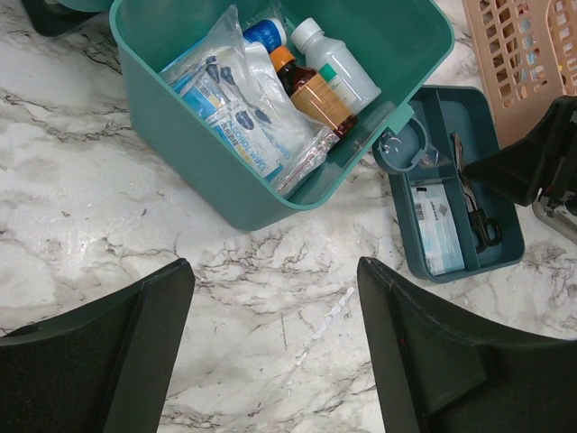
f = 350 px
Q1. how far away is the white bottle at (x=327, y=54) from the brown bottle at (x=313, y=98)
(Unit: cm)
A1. ~5.2 cm

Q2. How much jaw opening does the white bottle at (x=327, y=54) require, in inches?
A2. ~1.4 in

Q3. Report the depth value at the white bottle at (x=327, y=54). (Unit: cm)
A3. ~33.0 cm

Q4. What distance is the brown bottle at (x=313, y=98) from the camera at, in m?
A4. ~0.314 m

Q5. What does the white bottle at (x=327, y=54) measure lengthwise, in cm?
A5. ~9.9 cm

